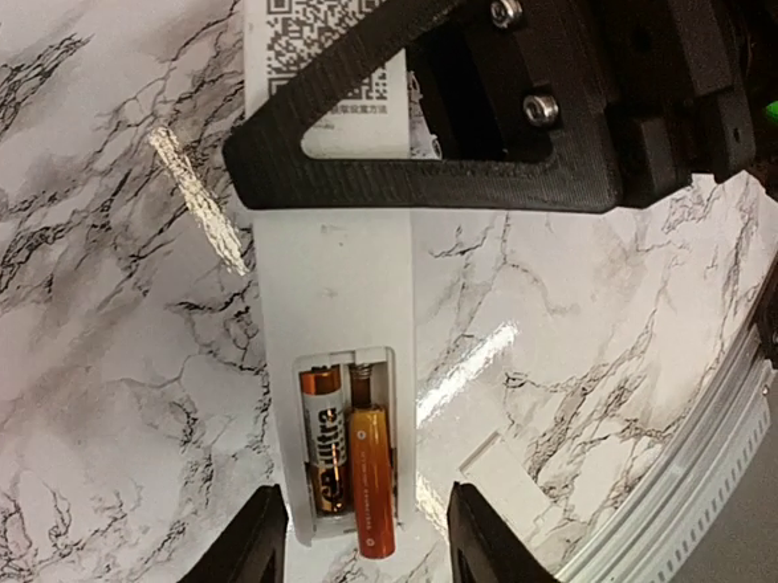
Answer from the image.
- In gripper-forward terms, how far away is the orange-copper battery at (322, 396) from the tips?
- roughly 0.7 inches
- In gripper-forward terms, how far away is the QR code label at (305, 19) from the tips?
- roughly 1.4 inches
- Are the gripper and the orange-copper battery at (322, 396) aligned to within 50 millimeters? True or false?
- true
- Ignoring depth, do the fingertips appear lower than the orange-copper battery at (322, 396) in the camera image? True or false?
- true
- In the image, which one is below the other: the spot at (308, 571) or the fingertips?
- the spot at (308, 571)
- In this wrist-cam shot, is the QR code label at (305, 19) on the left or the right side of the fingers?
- left
